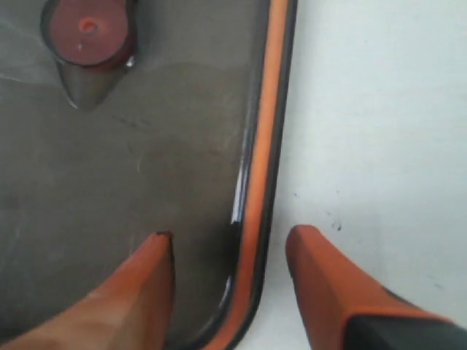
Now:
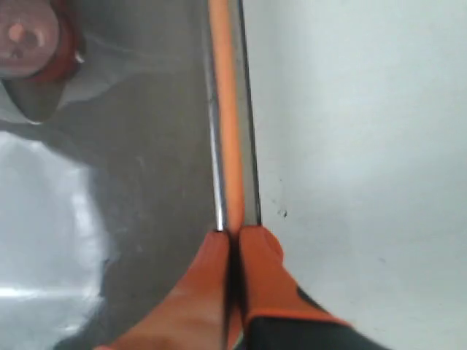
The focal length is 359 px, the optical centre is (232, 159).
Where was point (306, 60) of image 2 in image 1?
[374, 69]
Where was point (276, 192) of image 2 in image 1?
[331, 204]
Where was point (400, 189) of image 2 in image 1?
[464, 213]
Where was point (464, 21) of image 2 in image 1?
out of view
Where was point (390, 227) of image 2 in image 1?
[449, 251]
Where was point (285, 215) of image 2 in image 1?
[339, 229]
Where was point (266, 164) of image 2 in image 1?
[324, 174]
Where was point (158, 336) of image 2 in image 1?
on the gripper
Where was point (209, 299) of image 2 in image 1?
on the gripper
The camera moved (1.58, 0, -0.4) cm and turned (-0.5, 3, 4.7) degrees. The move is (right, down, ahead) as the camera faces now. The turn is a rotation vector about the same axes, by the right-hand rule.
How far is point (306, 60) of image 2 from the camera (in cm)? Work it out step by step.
Same point in image 1: (374, 69)
Lens distortion: small
With the camera's turn undone = (374, 69) rotated by (0.5, -3, -4.7) degrees = (345, 57)
Parallax in x = 345 - 306 = 39 px
Pixels from centre = 345 - 232 = 113 px
Depth = (focal length × move right - pixels from centre × move ahead) / parallax = (359 × 1.58 - 113 × (-0.4)) / 39 = (567.22 - (-45.2)) / 39 = 612.42 / 39 = 15.7 cm
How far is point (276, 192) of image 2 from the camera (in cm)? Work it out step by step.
Same point in image 1: (331, 204)
Lens distortion: small
With the camera's turn undone = (331, 204) rotated by (0.5, -3, -4.7) degrees = (314, 193)
Parallax in x = 314 - 276 = 38 px
Pixels from centre = 314 - 232 = 82 px
Depth = (focal length × move right - pixels from centre × move ahead) / parallax = (359 × 1.58 - 82 × (-0.4)) / 38 = (567.22 - (-32.8)) / 38 = 600.02 / 38 = 15.8 cm
